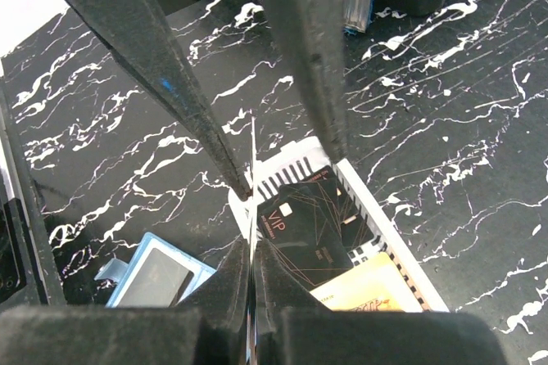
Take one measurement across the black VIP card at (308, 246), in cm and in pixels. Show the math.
Real size ~ 8.7 cm
Opposite edges: (277, 198), (329, 278)
Apparent size = sqrt((329 - 277)**2 + (278 - 198)**2) = 95 px
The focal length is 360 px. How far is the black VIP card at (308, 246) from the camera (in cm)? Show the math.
Depth = focal length * real size / apparent size = 360 * 8.7 / 95 = 33.0 cm
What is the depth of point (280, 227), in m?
0.32
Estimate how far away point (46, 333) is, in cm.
3.2
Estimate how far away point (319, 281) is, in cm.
29.8
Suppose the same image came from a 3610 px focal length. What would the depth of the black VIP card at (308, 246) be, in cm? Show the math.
Depth = focal length * real size / apparent size = 3610 * 8.7 / 95 = 330.6 cm
